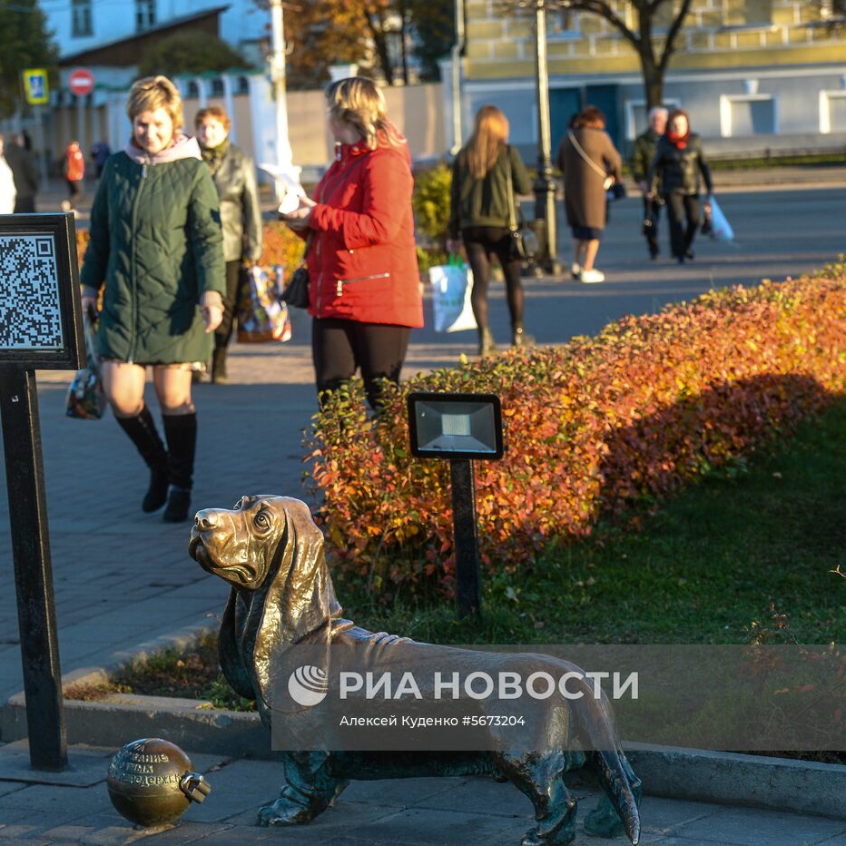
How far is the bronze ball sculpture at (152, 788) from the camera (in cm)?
412.9
